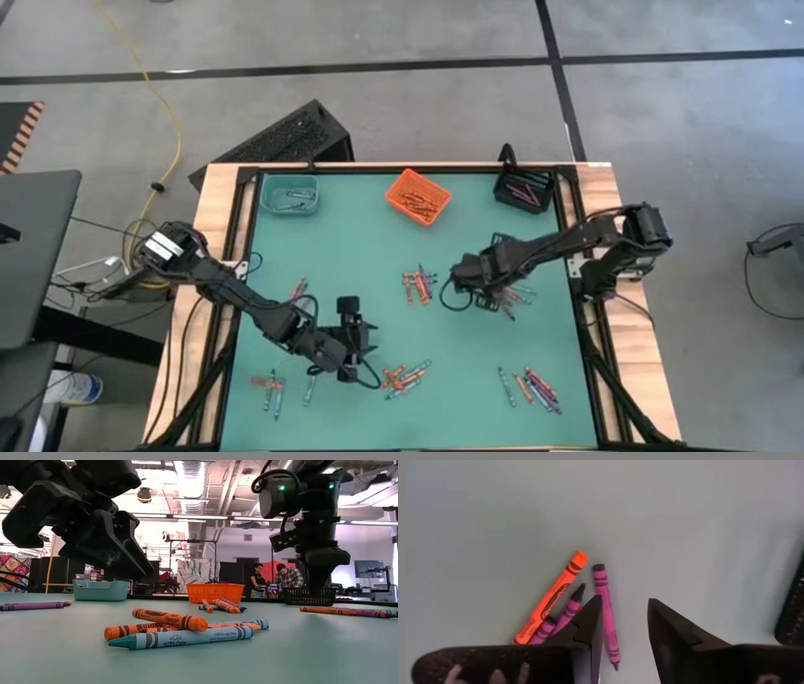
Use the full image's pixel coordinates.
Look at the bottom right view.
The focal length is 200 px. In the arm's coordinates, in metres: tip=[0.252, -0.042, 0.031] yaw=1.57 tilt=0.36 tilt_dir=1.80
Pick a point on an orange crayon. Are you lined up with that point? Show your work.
Orange crayon: pixel (552, 598)
Going straight down, the gripper lands at: (604, 586)
Gap right in the picture ≈ -0.036 m
Gap up in the picture ≈ -0.003 m
Picture right, in the arm's axes = (cos(yaw), sin(yaw)) = (cos(1.57), sin(1.57)) = (0.001, 1.000)
Picture up, in the arm's axes = (-sin(yaw), cos(yaw)) = (-1.000, 0.001)
Move = gap right × picture right + gap up × picture up = -0.036 × (0.001, 1.000) + (-0.003) × (-1.000, 0.001) = (0.003, -0.036) m
New position = tip + move = (0.252, -0.042) + (0.003, -0.036) = (0.255, -0.078) m
Length of the move = √(0.003² + (-0.036)²) = 0.036 m
Lined up (within 0.02 m)? 0.036 ≥ 0.02, so no
